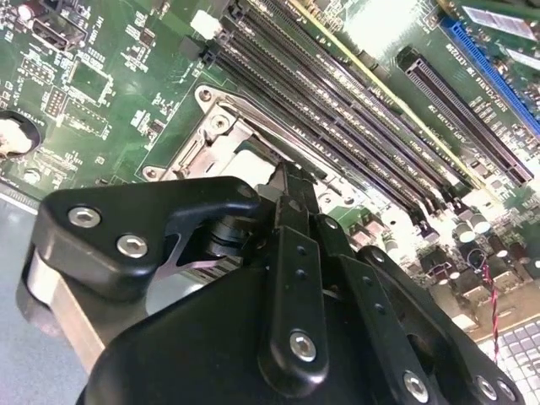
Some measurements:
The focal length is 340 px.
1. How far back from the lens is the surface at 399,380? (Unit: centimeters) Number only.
6.3
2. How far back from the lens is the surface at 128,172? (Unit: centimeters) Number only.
18.4
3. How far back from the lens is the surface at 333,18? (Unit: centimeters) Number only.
13.4
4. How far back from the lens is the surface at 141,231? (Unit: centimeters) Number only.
7.5
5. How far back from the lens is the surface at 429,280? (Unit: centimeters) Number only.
22.5
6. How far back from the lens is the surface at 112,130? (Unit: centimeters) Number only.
16.9
